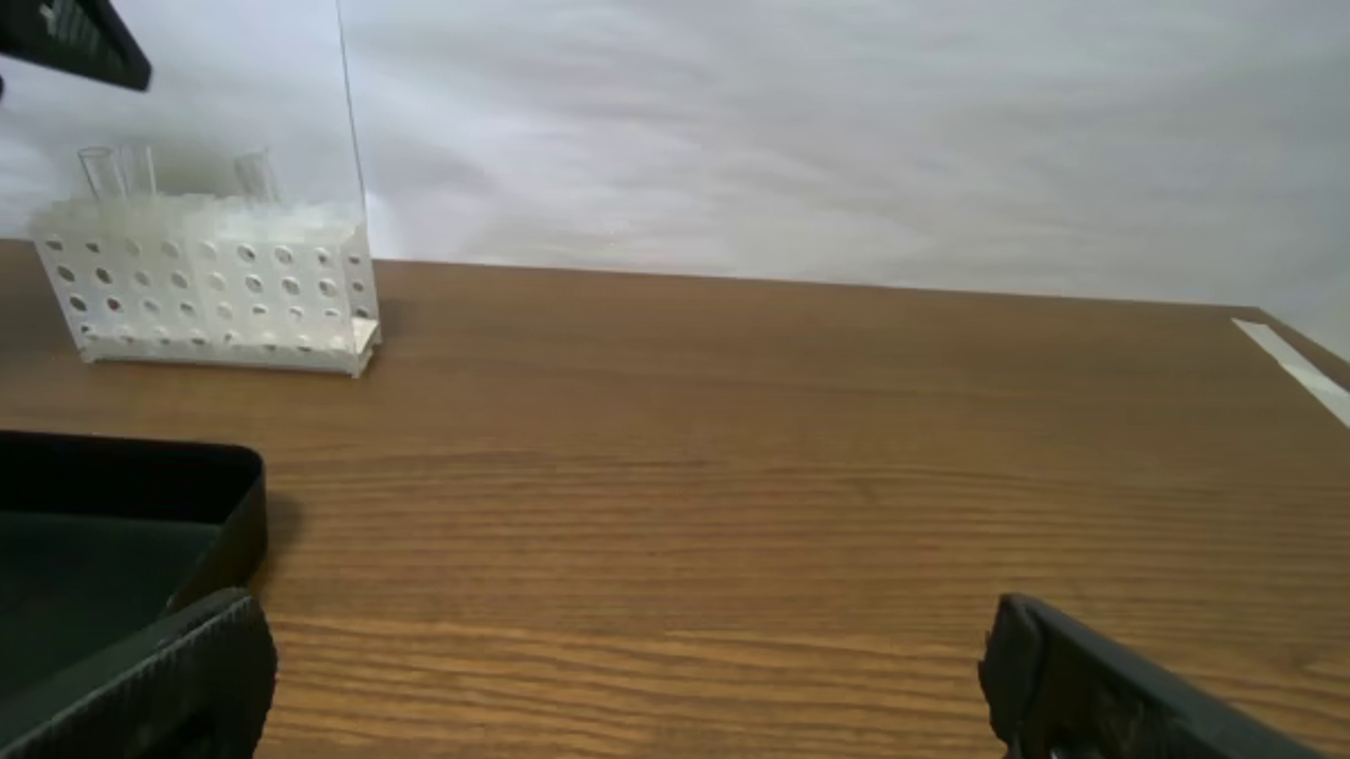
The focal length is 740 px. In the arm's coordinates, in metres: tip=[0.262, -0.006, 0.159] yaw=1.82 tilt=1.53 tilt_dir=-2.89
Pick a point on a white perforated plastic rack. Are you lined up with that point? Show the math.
White perforated plastic rack: at (201, 280)
Spot straight below the gripper: below the picture
Offset right in the picture ≈ -0.254 m
Offset up in the picture ≈ 0.337 m
Picture right, in the arm's axes = (cos(yaw), sin(yaw)) = (cos(1.82), sin(1.82)) = (-0.247, 0.969)
Picture up, in the arm's axes = (-sin(yaw), cos(yaw)) = (-0.969, -0.247)
Move = offset right × picture right + offset up × picture up = -0.254 × (-0.247, 0.969) + 0.337 × (-0.969, -0.247) = (-0.264, -0.329) m
New position = tip + move = (0.262, -0.006) + (-0.264, -0.329) = (-0.002, -0.335) m
Distance to move = √((-0.264)² + (-0.329)²) = 0.422 m
Lined up (within 0.02 m)? 0.422 ≥ 0.02, so no
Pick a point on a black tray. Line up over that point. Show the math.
Black tray: at (80, 532)
Spot straight below the gripper: below the picture
Offset right in the picture ≈ -0.247 m
Offset up in the picture ≈ 0.186 m
Picture right, in the arm's axes = (cos(yaw), sin(yaw)) = (cos(1.82), sin(1.82)) = (-0.247, 0.969)
Picture up, in the arm's axes = (-sin(yaw), cos(yaw)) = (-0.969, -0.247)
Move = offset right × picture right + offset up × picture up = -0.247 × (-0.247, 0.969) + 0.186 × (-0.969, -0.247) = (-0.119, -0.285) m
New position = tip + move = (0.262, -0.006) + (-0.119, -0.285) = (0.143, -0.291) m
Distance to move = √((-0.119)² + (-0.285)²) = 0.309 m
Already lined up (within 0.02 m)? 0.309 ≥ 0.02, so no
